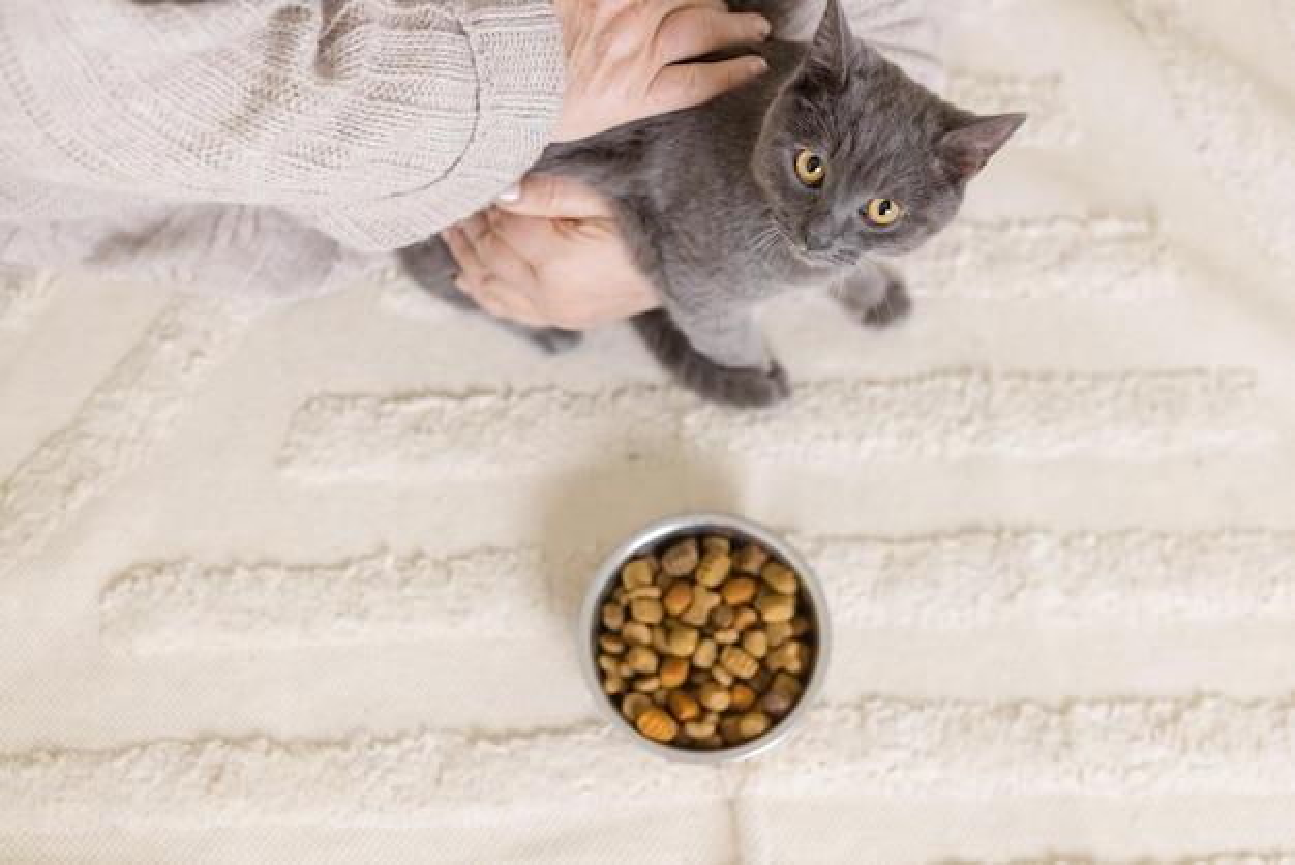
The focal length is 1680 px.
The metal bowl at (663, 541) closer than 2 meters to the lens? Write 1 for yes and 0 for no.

1

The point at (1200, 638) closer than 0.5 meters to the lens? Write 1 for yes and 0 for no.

0

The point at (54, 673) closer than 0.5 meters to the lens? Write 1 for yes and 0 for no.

0

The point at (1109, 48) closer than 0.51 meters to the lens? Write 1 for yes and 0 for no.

0

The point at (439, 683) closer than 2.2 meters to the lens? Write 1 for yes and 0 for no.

1

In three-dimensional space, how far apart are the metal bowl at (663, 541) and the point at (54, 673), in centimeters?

~35.9 centimeters

